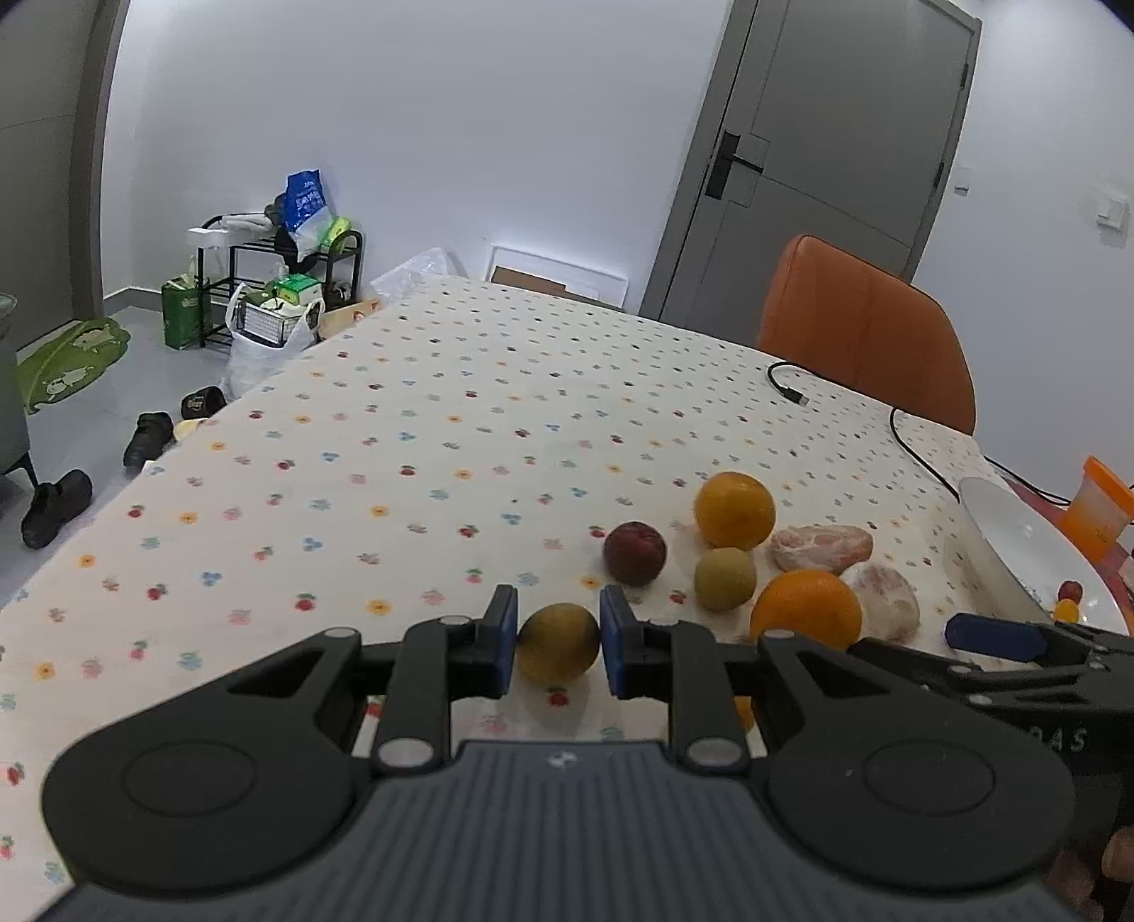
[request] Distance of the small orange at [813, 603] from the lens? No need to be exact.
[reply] Roughly 172 millimetres.
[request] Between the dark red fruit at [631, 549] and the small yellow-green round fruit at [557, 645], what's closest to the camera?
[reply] The small yellow-green round fruit.
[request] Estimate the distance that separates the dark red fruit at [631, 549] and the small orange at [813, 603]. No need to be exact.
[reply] Roughly 73 millimetres.
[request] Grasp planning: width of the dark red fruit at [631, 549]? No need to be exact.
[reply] Roughly 25 millimetres.
